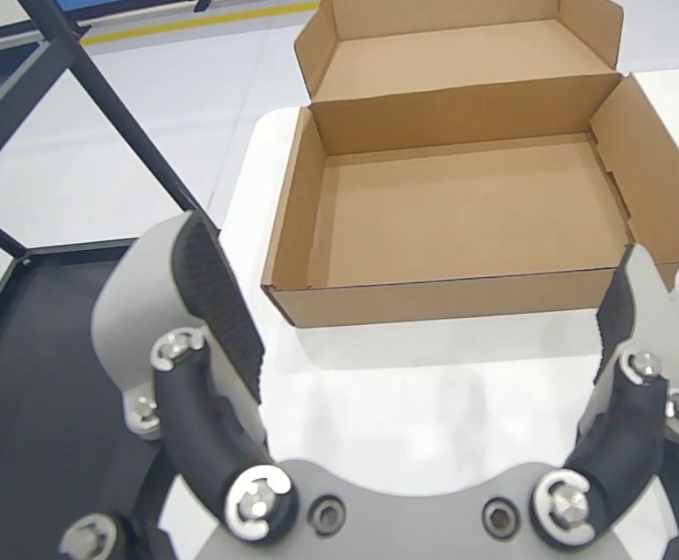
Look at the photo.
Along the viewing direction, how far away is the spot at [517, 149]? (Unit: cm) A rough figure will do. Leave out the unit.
40
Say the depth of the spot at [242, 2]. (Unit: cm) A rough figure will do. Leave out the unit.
194
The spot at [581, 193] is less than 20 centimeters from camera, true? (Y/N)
N.
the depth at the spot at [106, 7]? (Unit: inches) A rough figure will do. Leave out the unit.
74
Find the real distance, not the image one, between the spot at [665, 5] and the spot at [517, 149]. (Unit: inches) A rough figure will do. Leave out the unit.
72
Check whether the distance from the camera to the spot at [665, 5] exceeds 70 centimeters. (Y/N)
Y.
